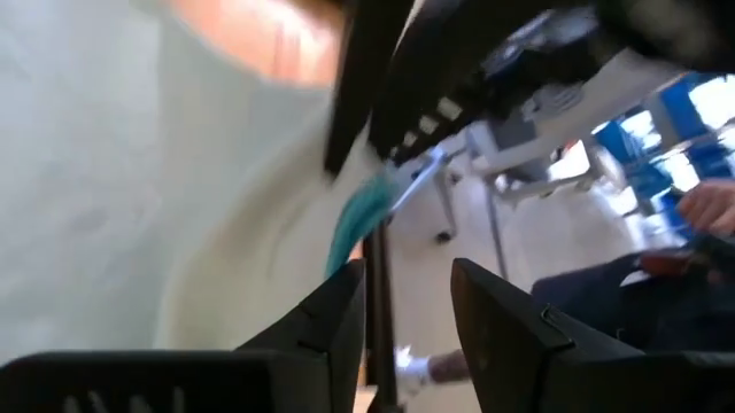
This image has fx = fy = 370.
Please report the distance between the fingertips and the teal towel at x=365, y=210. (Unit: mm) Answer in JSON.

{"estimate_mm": 26}

